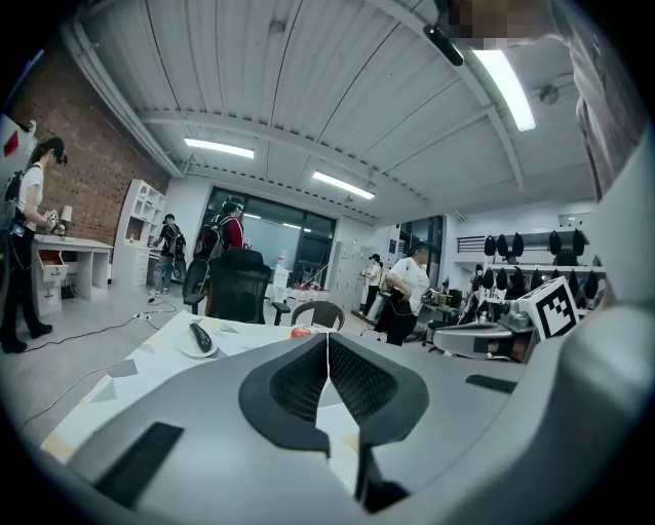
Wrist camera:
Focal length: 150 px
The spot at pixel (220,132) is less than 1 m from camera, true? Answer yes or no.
No

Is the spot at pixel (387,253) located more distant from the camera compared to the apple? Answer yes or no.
Yes

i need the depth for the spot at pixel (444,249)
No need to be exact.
Approximately 4.6 m

